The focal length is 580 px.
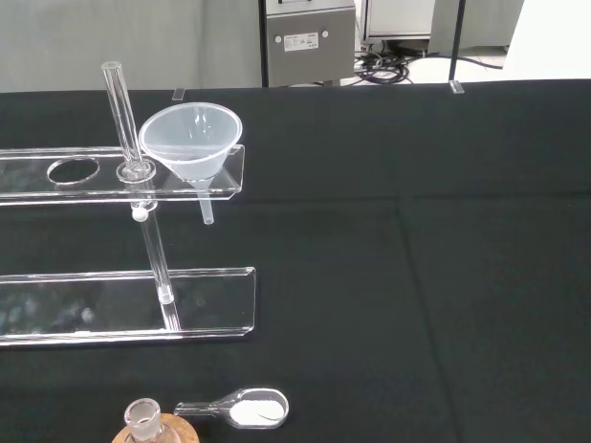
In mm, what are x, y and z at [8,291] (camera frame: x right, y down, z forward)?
(-330, 80, 681)

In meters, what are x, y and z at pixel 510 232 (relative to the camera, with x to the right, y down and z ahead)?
(0.276, 0.015, 0.753)

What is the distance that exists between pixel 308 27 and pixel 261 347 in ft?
4.619

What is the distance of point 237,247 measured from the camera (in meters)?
0.736

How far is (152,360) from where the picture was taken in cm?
60.5

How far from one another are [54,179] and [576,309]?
1.848ft

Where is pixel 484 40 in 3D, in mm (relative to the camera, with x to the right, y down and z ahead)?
(759, -728, 2361)

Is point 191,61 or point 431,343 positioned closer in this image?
point 431,343

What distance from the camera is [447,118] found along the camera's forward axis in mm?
978

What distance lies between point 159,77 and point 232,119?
1.202m

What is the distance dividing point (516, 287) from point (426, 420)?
0.217 metres

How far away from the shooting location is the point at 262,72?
1.738m

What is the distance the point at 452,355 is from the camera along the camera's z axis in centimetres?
60.6

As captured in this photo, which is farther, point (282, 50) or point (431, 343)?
point (282, 50)

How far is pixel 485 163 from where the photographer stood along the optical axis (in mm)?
875

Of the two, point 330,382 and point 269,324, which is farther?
point 269,324

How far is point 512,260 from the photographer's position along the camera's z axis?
71.4 centimetres

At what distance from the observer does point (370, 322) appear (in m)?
0.641

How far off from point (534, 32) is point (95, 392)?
1397mm

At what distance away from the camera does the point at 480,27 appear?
232.6cm

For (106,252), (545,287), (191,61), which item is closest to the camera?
(545,287)

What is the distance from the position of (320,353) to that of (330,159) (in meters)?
0.362

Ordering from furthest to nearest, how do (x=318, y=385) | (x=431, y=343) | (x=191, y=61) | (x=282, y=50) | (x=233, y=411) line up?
(x=282, y=50) > (x=191, y=61) > (x=431, y=343) > (x=318, y=385) > (x=233, y=411)
